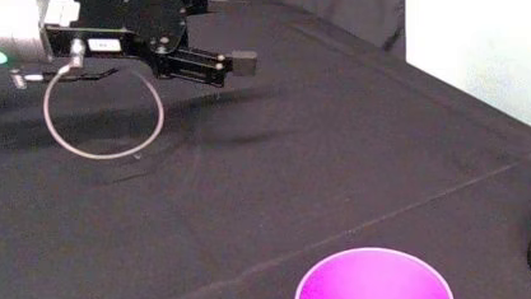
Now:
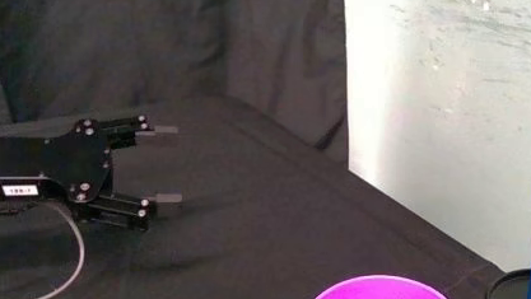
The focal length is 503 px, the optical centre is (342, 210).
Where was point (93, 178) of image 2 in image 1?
[172, 33]
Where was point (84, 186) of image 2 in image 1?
[164, 39]
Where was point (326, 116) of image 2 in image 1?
[384, 26]
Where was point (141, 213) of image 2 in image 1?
[219, 66]
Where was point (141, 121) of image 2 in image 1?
out of view
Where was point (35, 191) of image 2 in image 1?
[117, 46]
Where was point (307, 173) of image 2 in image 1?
[370, 67]
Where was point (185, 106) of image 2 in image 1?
[244, 12]
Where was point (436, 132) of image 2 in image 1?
[499, 40]
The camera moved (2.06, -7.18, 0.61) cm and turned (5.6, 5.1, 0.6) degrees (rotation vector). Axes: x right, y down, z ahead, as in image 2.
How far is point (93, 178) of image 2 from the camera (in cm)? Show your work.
Same point in image 1: (172, 33)
Lens distortion: small
Without the rotation = (172, 33) rotated by (-5.6, -5.1, -0.6) degrees = (125, 84)
Disparity in y = 84 - 178 = -94 px
Pixels from centre = 84 - 210 = -126 px
Depth = (focal length * move down - pixels from centre * move ahead) / disparity = (503 * (-7.18) - (-126) * 0.61) / (-94) = (-3611.54 - (-76.86)) / (-94) = -3534.68 / (-94) = 37.6 cm
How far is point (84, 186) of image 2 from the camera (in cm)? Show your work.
Same point in image 1: (164, 39)
Lens distortion: small
Without the rotation = (164, 39) rotated by (-5.6, -5.1, -0.6) degrees = (116, 89)
Disparity in y = 89 - 186 = -97 px
Pixels from centre = 89 - 210 = -121 px
Depth = (focal length * move down - pixels from centre * move ahead) / disparity = (503 * (-7.18) - (-121) * 0.61) / (-97) = (-3611.54 - (-73.81)) / (-97) = -3537.73 / (-97) = 36.5 cm
